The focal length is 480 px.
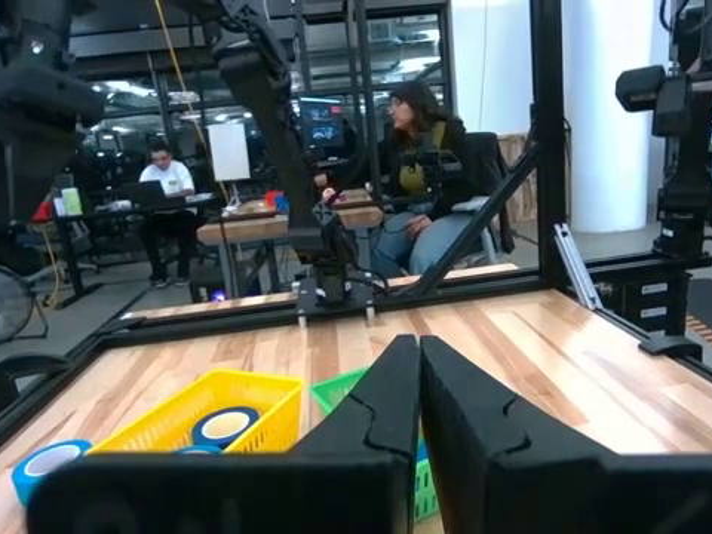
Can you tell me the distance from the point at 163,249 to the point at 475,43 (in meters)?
3.187

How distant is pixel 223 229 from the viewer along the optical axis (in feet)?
6.117

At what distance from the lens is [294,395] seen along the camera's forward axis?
0.424m

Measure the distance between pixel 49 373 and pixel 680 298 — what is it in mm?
969

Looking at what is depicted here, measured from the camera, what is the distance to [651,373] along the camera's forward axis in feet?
1.602

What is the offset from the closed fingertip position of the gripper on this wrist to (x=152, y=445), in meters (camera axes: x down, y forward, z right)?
(0.133, 0.306, -0.189)

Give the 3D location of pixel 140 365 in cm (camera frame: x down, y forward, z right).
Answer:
(13.7, 67.5, -29.9)

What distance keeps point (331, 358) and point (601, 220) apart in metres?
3.976

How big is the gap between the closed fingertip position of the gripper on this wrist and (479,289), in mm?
697

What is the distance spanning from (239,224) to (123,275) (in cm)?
346.5

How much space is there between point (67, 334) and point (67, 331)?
0.254 feet

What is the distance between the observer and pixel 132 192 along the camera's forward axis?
3733 millimetres

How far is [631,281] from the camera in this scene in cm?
78.5

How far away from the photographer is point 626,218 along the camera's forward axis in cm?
390.6

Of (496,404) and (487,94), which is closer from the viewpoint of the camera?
(496,404)

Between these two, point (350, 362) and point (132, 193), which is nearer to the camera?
point (350, 362)

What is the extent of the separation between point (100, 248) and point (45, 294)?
56.3cm

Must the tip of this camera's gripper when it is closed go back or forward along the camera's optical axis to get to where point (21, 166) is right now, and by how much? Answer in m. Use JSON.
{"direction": "forward", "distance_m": 0.253}

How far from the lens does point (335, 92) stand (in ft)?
12.770

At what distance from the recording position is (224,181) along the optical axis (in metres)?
2.433

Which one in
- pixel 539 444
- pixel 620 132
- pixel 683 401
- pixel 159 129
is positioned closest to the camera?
pixel 539 444

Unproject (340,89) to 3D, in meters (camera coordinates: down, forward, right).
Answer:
(-1.428, 3.889, -0.122)

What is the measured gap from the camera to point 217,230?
74.75 inches

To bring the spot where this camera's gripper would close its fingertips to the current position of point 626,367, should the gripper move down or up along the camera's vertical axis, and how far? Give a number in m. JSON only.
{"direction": "down", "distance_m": 0.088}

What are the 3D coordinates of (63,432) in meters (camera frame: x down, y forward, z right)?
(0.178, 0.522, -0.314)

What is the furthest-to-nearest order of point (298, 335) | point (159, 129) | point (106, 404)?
1. point (159, 129)
2. point (298, 335)
3. point (106, 404)

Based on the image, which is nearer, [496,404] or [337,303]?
[496,404]
